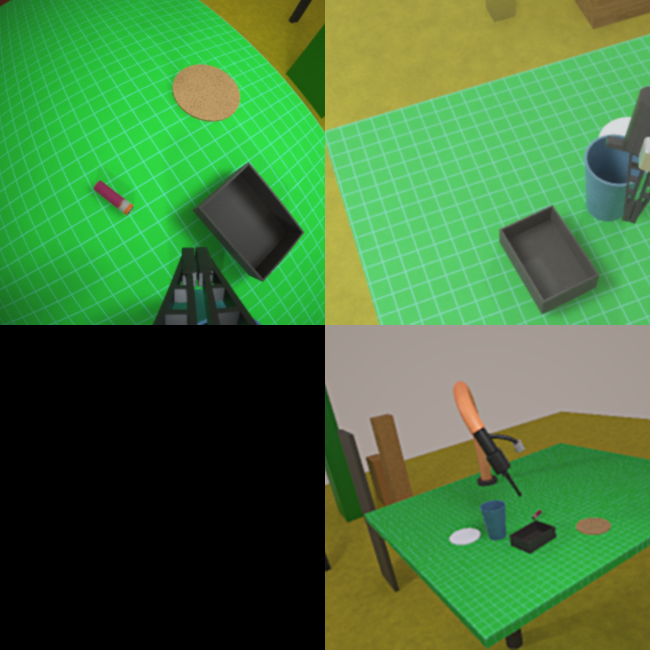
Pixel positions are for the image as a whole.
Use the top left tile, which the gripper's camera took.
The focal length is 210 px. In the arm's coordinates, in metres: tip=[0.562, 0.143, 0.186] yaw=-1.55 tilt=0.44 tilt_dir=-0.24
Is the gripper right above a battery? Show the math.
Battery: at (113, 197)
Spot straight below the gripper: (175, 240)
Error right in the image: about -0.071 m
Error up in the image: about 0.046 m
Image right, in the arm's axes = (cos(yaw), sin(yaw)) = (cos(-1.55), sin(-1.55)) = (0.021, -1.000)
Image up, in the arm's axes = (-sin(yaw), cos(yaw)) = (1.000, 0.021)
Move = error right * image right + error up * image up = -0.071 * (0.021, -1.000) + 0.046 * (1.000, 0.021) = (0.045, 0.072) m
New position = tip + move = (0.562, 0.143) + (0.045, 0.072) = (0.607, 0.215) m
Length of the move = sqrt(0.045^2 + 0.072^2) = 0.085 m
Lined up (within 0.02 m)? 0.085 >= 0.02, so no
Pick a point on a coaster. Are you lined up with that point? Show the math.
Coaster: at (206, 93)
Spot straight below the gripper: (175, 240)
Error right in the image: about 0.043 m
Error up in the image: about 0.199 m
Image right, in the arm's axes = (cos(yaw), sin(yaw)) = (cos(-1.55), sin(-1.55)) = (0.021, -1.000)
Image up, in the arm's axes = (-sin(yaw), cos(yaw)) = (1.000, 0.021)
Move = error right * image right + error up * image up = 0.043 * (0.021, -1.000) + 0.199 * (1.000, 0.021) = (0.200, -0.039) m
New position = tip + move = (0.562, 0.143) + (0.200, -0.039) = (0.762, 0.104) m
Length of the move = sqrt(0.200^2 + (-0.039)^2) = 0.204 m
Lined up (within 0.02 m)? 0.204 >= 0.02, so no
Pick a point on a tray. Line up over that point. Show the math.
Tray: at (250, 221)
Spot straight below the gripper: (175, 240)
Error right in the image: about 0.093 m
Error up in the image: about 0.019 m
Image right, in the arm's axes = (cos(yaw), sin(yaw)) = (cos(-1.55), sin(-1.55)) = (0.021, -1.000)
Image up, in the arm's axes = (-sin(yaw), cos(yaw)) = (1.000, 0.021)
Move = error right * image right + error up * image up = 0.093 * (0.021, -1.000) + 0.019 * (1.000, 0.021) = (0.021, -0.093) m
New position = tip + move = (0.562, 0.143) + (0.021, -0.093) = (0.583, 0.050) m
Length of the move = sqrt(0.021^2 + (-0.093)^2) = 0.095 m
Lined up before moving (within 0.02 m)? 0.095 >= 0.02, so no
